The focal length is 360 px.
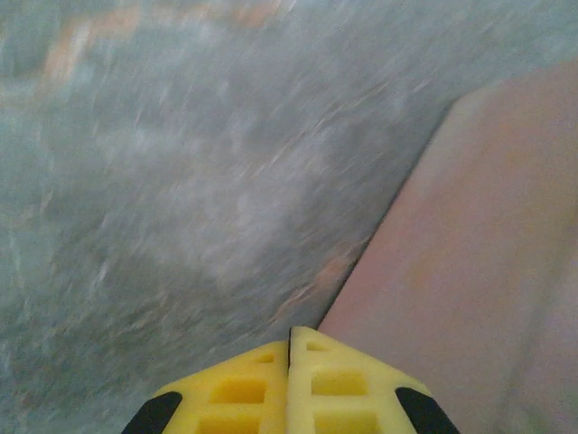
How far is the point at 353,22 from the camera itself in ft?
0.476

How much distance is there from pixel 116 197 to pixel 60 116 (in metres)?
0.027

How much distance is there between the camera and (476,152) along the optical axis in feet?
0.450

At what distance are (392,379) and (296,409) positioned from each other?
0.019 m

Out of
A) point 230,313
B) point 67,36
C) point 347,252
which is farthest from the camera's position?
point 347,252

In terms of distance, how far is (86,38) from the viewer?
10.3 cm

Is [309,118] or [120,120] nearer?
[120,120]

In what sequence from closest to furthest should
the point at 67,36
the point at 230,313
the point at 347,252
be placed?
the point at 67,36 → the point at 230,313 → the point at 347,252

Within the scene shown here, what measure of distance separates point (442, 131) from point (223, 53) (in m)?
0.103

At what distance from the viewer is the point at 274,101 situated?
0.130 metres

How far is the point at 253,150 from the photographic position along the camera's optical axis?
0.127 meters

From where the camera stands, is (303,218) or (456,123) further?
(456,123)

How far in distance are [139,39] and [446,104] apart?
0.138 m

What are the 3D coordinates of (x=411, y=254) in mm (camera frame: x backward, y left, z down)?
(-128, -46, 13)

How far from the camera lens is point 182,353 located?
0.117 metres

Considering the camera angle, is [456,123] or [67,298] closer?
[67,298]

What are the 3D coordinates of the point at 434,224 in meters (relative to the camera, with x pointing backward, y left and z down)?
(-0.129, -0.055, 0.002)

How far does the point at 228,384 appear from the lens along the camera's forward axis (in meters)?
0.067

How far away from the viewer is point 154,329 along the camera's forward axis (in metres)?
0.113

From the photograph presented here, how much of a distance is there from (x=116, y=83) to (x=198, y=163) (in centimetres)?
3.4

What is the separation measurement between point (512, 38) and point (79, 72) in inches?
8.36

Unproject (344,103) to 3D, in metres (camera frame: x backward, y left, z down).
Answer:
(-0.144, -0.024, -0.046)

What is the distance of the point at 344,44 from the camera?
14.4 centimetres
